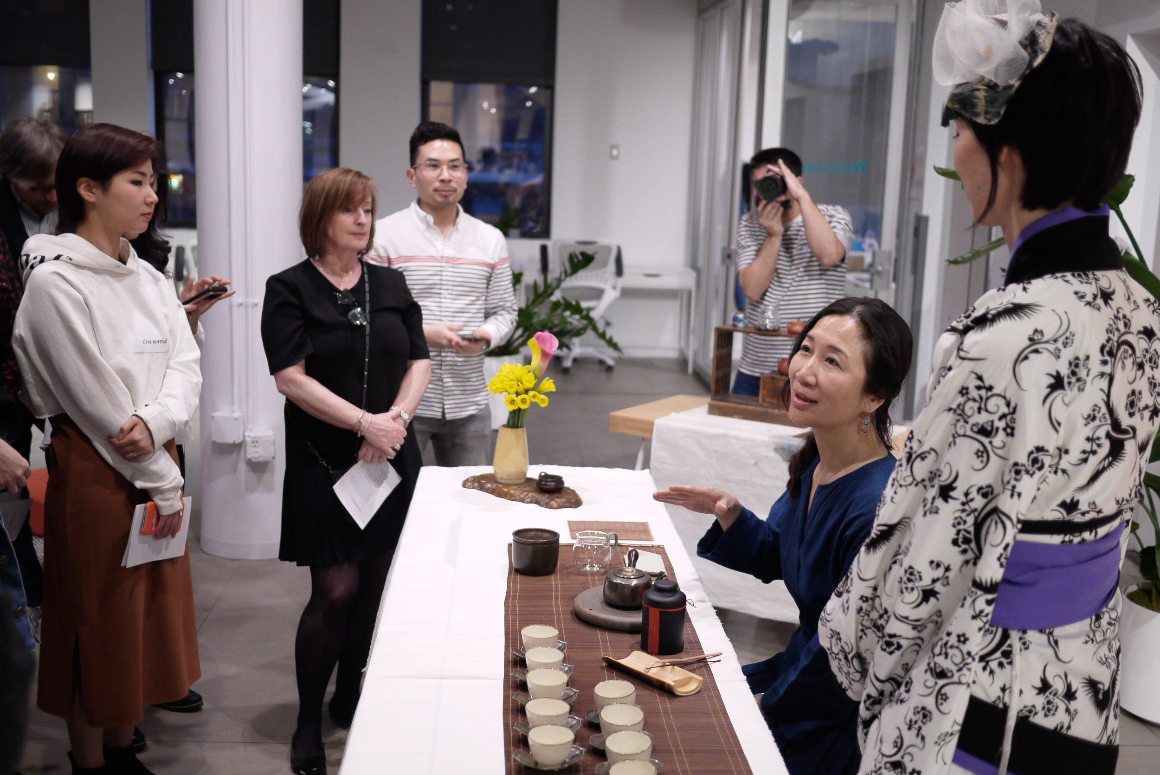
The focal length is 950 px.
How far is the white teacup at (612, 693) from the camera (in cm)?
119.6
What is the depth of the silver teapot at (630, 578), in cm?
151.4
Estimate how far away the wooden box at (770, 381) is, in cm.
310.0
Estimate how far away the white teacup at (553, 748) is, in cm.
107.9
